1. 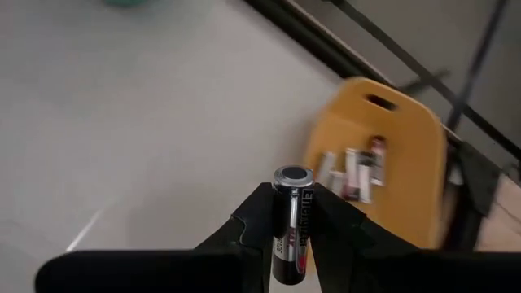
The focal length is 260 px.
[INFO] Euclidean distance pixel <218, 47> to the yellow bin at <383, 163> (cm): 19.0
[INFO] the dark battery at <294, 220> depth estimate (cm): 9.2
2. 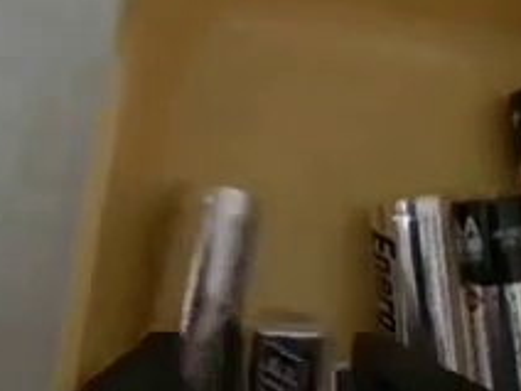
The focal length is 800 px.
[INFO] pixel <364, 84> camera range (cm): 13.4
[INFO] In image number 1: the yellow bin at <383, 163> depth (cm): 25.3
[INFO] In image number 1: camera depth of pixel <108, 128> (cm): 20.7
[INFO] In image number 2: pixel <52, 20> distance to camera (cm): 13.2
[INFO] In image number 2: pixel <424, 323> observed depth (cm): 12.0
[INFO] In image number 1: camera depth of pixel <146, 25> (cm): 23.1
